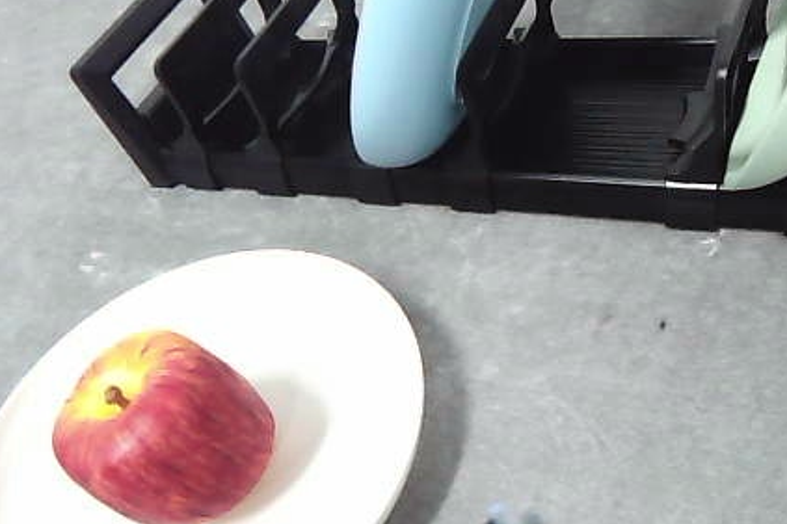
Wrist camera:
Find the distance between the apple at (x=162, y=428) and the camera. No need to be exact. Roughly 29 cm.
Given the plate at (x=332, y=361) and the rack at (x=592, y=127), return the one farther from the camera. The rack.
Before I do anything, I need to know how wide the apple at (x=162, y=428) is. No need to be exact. Roughly 8 cm.
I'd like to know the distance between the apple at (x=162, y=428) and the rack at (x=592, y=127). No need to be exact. Roughly 25 cm.
